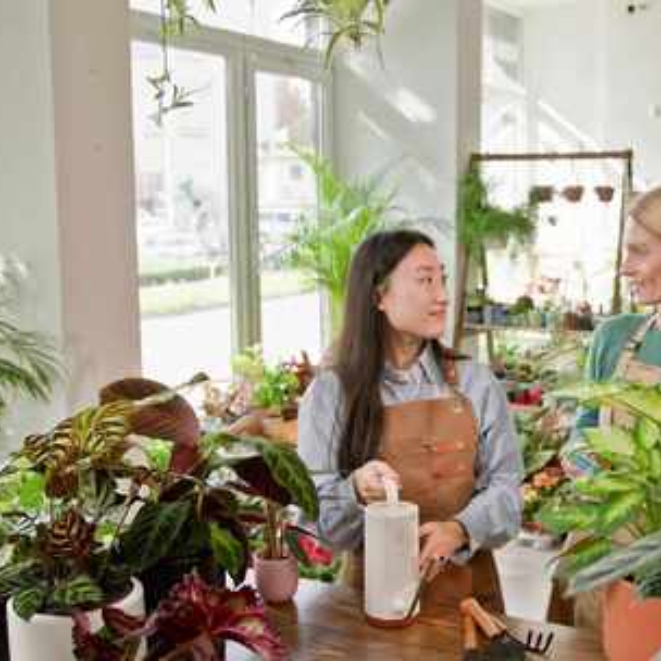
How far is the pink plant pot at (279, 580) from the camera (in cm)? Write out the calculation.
Edges: (277, 557), (277, 604)
Physical size ≈ 7.7 cm
Size in the image = 604 - 557 = 47 px
Focal length ≈ 970 px
Distance = focal length · physical size / size in the image = 970 · 7.7 / 47 = 158.9 cm
